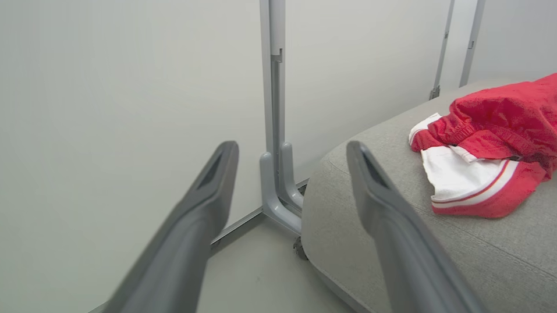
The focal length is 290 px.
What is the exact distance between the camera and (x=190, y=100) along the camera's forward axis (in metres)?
0.569

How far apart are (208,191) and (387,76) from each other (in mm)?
1135

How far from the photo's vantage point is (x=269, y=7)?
2.032ft

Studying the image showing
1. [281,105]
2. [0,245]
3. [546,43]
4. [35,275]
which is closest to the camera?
[0,245]

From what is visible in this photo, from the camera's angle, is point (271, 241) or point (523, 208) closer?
point (523, 208)

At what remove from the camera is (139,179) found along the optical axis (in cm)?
55.9

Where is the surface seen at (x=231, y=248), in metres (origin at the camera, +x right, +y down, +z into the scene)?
(-0.126, 0.246, 0.810)

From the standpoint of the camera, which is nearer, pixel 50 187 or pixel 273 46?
pixel 50 187

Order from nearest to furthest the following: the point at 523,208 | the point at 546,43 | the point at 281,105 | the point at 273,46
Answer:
the point at 523,208 < the point at 273,46 < the point at 281,105 < the point at 546,43

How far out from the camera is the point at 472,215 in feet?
1.150

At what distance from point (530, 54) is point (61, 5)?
1.546 meters

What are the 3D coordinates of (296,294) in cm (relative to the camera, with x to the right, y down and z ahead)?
(4.2, 31.3, 67.8)

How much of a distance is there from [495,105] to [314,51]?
1.593 feet

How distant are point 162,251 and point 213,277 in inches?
28.62

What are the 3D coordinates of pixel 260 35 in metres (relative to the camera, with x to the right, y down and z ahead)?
(-0.041, -0.274, 0.624)

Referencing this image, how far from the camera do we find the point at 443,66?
1408mm

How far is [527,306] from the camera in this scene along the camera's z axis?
29.5 centimetres

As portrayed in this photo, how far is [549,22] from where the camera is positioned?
97.2 centimetres

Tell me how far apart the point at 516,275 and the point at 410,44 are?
40.87 inches

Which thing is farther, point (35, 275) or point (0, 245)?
point (35, 275)

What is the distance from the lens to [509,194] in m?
0.332

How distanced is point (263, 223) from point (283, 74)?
45.0 centimetres

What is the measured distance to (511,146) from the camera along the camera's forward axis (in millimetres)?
371
